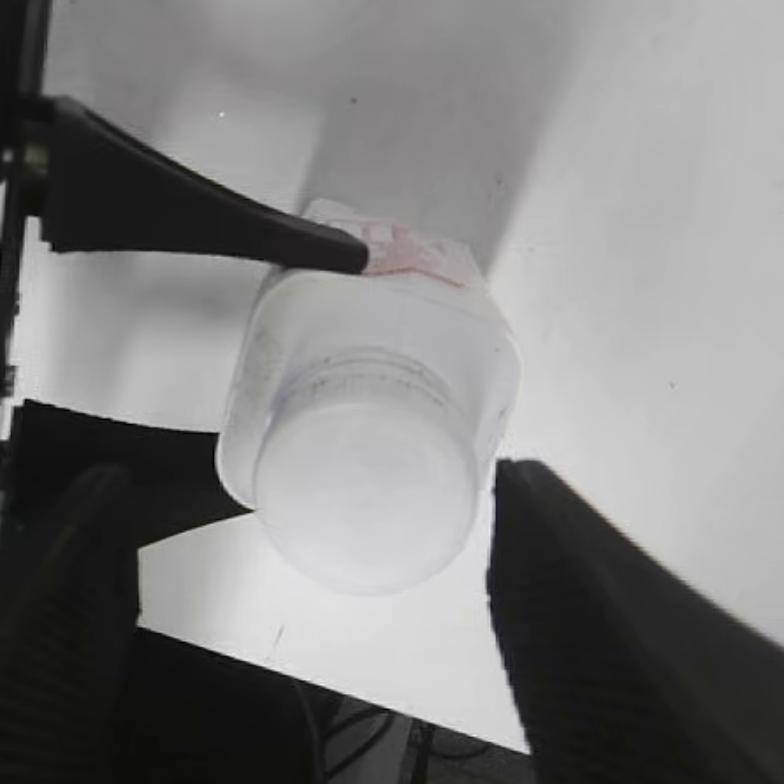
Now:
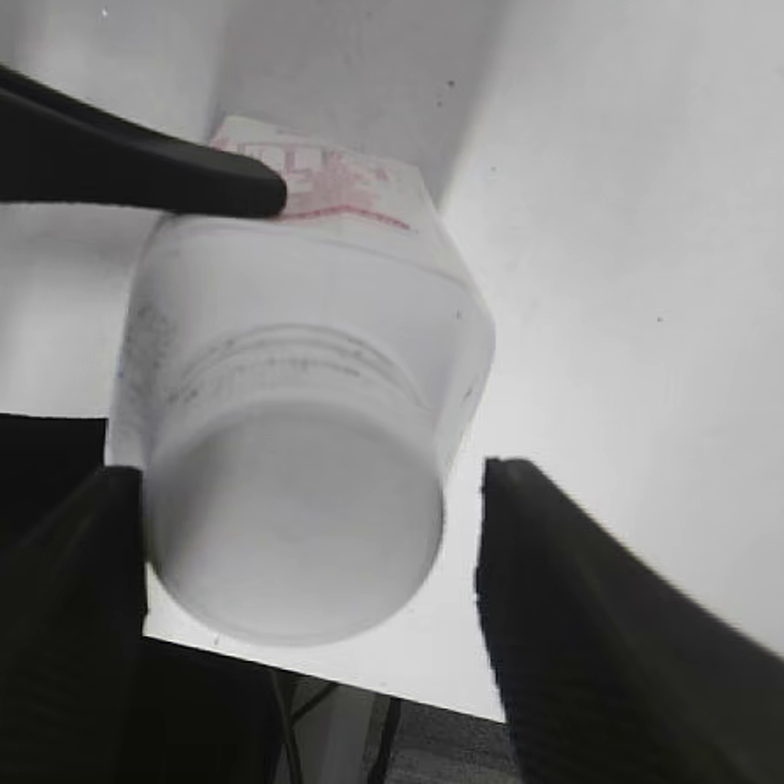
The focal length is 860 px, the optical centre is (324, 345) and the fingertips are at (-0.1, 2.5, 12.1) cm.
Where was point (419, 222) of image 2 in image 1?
[469, 283]
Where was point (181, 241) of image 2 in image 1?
[293, 286]
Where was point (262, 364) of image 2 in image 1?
[349, 377]
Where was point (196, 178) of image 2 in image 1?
[306, 242]
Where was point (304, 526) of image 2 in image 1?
[373, 496]
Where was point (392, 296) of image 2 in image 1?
[447, 333]
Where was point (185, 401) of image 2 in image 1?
[293, 398]
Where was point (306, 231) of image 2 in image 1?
[385, 283]
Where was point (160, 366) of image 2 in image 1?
[270, 378]
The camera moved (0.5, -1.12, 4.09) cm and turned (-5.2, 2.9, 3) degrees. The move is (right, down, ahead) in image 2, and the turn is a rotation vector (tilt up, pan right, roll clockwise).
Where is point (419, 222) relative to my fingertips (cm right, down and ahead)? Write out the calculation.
Match in image 1: (469, 283)
Lens distortion: small
With the camera's turn undone = (469, 283) rotated by (5.2, -2.9, -3) degrees = (420, 198)
Parallax in y = 198 - 222 = -24 px
Pixels from centre = 198 - 345 = -147 px
Depth = (focal length · move down - pixels from centre · move ahead) / parallax = (860 · (-1.12) - (-147) · 4.09) / (-24) = (-963.2 - (-601.23)) / (-24) = -361.97 / (-24) = 15.1 cm
Right of the camera = (x - centre x) · depth / focal length = (419 - 324) · 15.1 / 860 = 1.7 cm
Down from the camera = (y - centre y) · depth / focal length = (222 - 345) · 15.1 / 860 = -2.2 cm
Offset = (right, down, depth) - fingertips = (1.7, -2.2, 15.1) - (-0.1, 2.5, 12.1) = (1.8, -4.7, 3.0) cm
Would closing now pinch that exact spot? no
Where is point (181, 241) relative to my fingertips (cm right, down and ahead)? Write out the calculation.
Match in image 1: (293, 286)
Lens distortion: small
With the camera's turn undone = (293, 286) rotated by (5.2, -2.9, -3) degrees = (244, 209)
Parallax in x = 244 - 181 = 63 px
Pixels from centre = 244 - 324 = -80 px
Depth = (focal length · move right - pixels from centre · move ahead) / parallax = (860 · 0.5 - (-80) · 4.09) / 63 = (430 - (-327.2)) / 63 = 757.2 / 63 = 12.0 cm
Right of the camera = (x - centre x) · depth / focal length = (181 - 324) · 12.0 / 860 = -2.0 cm
Down from the camera = (y - centre y) · depth / focal length = (241 - 345) · 12.0 / 860 = -1.5 cm
Offset = (right, down, depth) - fingertips = (-2.0, -1.5, 12.0) - (-0.1, 2.5, 12.1) = (-1.9, -4.0, -0.1) cm
Would closing now pinch that exact spot? no
